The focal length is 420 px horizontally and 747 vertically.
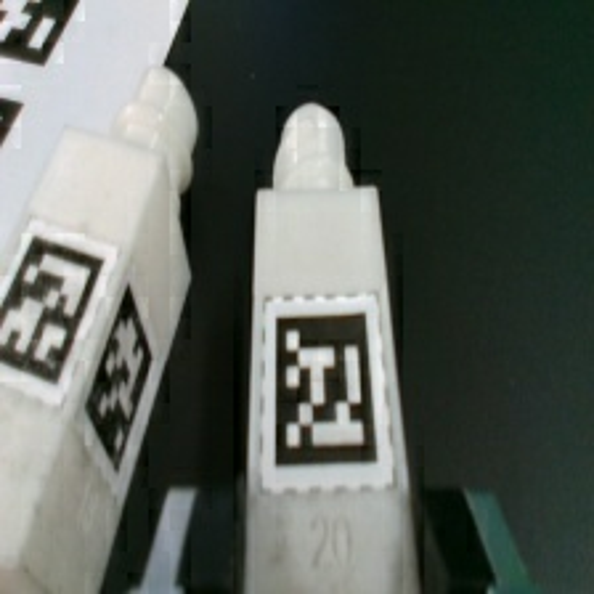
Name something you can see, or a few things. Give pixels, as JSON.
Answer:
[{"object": "white leg", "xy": [332, 295]}]

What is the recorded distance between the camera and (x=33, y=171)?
15.3 centimetres

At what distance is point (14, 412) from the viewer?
85mm

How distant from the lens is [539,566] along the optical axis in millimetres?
102

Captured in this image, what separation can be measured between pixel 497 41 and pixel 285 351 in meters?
0.143

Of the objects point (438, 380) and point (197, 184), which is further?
point (197, 184)

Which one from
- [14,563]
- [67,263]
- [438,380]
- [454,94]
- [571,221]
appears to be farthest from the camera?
[454,94]

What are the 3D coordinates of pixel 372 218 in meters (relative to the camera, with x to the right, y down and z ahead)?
(0.016, -0.009, 0.095)

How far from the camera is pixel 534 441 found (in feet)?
0.372

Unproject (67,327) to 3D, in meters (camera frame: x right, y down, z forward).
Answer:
(-0.051, 0.004, 0.093)

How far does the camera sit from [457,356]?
12.3 cm

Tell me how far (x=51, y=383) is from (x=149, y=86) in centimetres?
6.5

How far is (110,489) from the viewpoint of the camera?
0.101 meters

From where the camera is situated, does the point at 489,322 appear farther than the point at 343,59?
No

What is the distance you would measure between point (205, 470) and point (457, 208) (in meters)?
0.096

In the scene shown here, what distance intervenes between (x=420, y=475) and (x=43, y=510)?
8.6cm

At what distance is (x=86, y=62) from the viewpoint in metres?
0.175

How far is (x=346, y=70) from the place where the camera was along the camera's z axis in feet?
0.562
